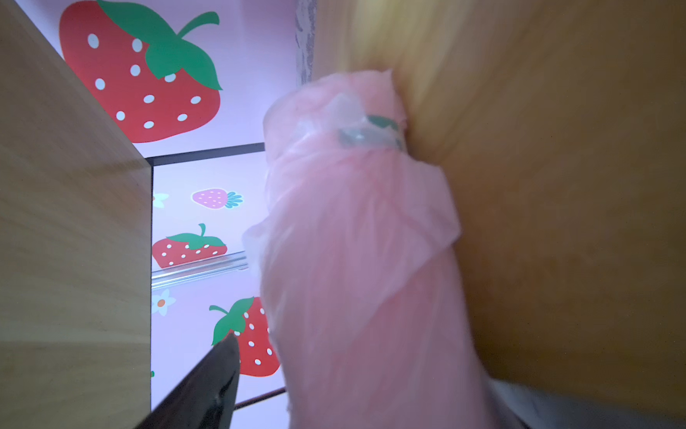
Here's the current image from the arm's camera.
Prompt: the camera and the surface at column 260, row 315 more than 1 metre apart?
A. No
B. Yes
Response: A. No

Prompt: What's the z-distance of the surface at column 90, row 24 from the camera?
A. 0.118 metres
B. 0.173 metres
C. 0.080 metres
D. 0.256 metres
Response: D. 0.256 metres

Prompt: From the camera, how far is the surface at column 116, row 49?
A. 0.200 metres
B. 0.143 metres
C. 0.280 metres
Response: C. 0.280 metres

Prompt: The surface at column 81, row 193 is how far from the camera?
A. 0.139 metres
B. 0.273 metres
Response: A. 0.139 metres

